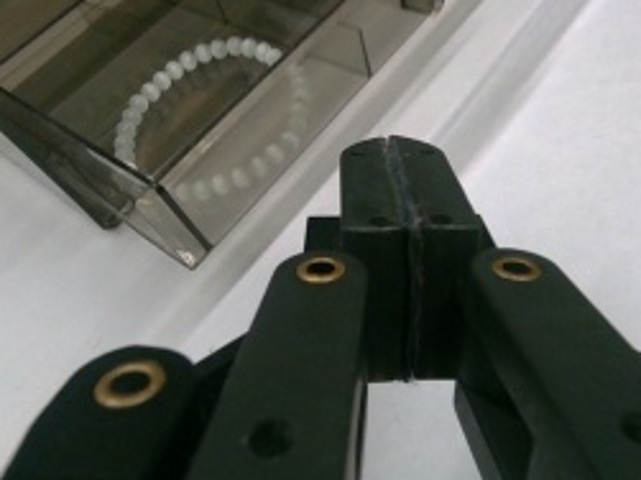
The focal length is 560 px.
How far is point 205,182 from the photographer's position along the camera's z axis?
0.447 ft

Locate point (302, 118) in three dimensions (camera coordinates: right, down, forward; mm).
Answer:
(-5, -35, 158)

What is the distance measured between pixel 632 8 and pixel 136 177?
18.6cm

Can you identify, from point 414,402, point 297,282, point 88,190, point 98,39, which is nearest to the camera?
point 297,282

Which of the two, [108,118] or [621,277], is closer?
[621,277]

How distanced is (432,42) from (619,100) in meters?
0.077

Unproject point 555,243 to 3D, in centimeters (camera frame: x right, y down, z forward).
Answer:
(6.7, 0.1, 15.4)

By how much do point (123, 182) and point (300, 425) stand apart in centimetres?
10.1

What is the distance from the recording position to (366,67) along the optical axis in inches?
6.61

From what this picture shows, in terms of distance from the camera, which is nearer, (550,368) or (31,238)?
(550,368)

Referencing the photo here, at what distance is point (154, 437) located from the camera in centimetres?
5.7

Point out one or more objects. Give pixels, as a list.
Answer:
- white bead bracelet (210,113)

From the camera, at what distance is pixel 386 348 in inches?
3.61

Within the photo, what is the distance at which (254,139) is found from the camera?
144 mm

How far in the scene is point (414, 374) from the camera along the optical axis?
93 mm

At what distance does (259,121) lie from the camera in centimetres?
14.2

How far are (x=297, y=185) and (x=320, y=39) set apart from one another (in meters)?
0.061

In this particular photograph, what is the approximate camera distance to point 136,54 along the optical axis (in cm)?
19.1
